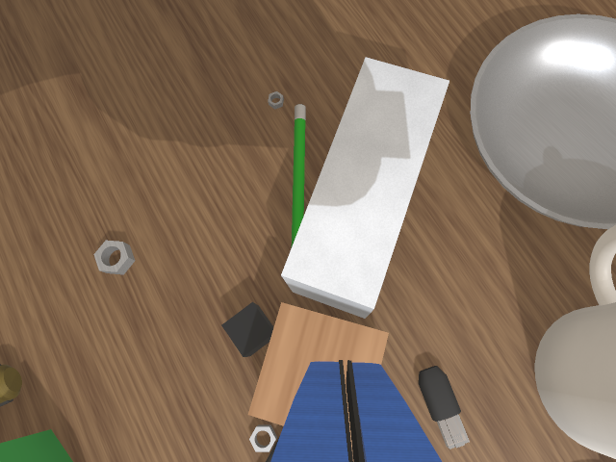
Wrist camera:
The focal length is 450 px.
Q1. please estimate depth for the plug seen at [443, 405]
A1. 242 mm

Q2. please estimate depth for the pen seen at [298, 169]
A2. 288 mm

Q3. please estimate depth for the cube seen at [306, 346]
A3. 214 mm

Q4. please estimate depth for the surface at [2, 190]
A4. 304 mm

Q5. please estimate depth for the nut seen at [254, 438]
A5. 248 mm

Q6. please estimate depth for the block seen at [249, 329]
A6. 249 mm

